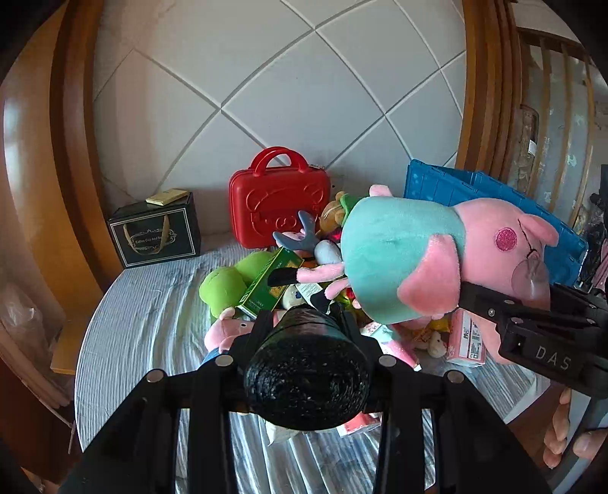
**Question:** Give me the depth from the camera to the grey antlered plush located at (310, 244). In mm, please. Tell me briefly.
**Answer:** Looks like 501 mm.

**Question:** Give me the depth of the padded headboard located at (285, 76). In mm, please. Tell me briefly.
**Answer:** Looks like 557 mm.

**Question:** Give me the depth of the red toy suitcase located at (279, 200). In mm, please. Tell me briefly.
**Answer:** Looks like 619 mm.

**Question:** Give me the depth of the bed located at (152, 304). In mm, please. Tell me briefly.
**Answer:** Looks like 486 mm.

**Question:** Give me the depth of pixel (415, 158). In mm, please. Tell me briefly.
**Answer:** Looks like 831 mm.

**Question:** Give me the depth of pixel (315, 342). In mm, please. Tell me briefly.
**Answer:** Looks like 70 mm.

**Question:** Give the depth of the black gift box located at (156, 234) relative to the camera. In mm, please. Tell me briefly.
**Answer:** Close to 569 mm.

